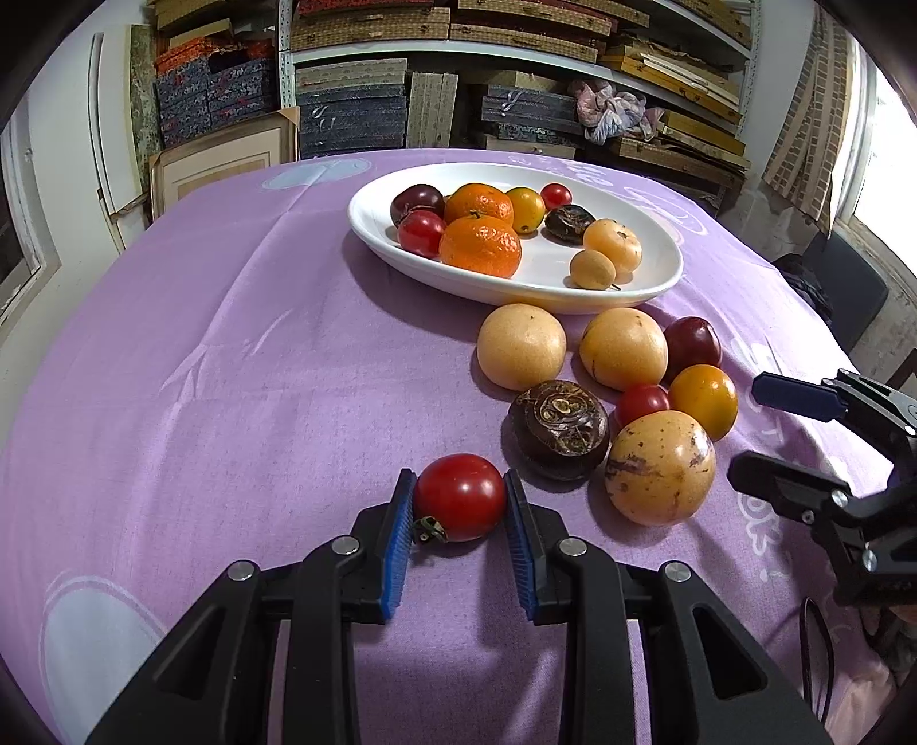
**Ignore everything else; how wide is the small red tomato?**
That'd be about 0.030 m.

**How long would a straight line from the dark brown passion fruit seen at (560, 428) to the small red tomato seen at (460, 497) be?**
Best guess: 0.049 m.

